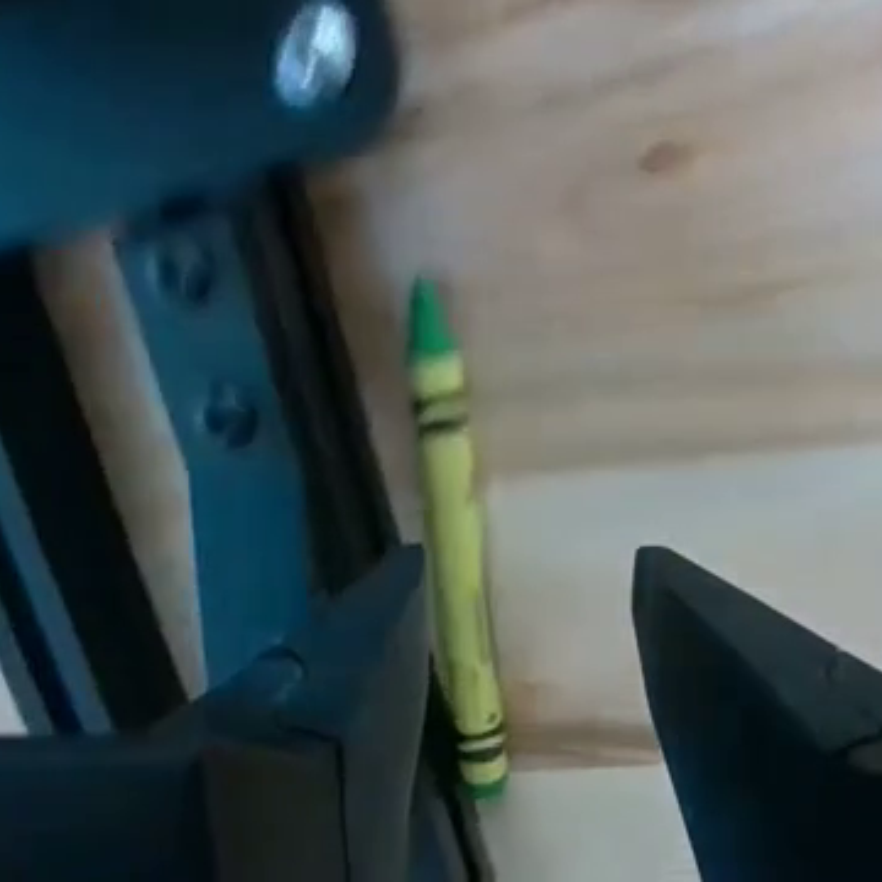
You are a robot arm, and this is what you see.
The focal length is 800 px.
Is the robot's tool lined up with the black frame rail near (231, 466), allowing 3 centimetres of error? Answer in JSON.
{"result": false}
Say whether the arm needs to shift left or right to align with the green crayon near (452, 530). Answer in JSON.
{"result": "left"}
Tell me how much farther the gripper must advance to line up with the green crayon near (452, 530). Answer in centimeters. Answer in JSON.
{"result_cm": 2}
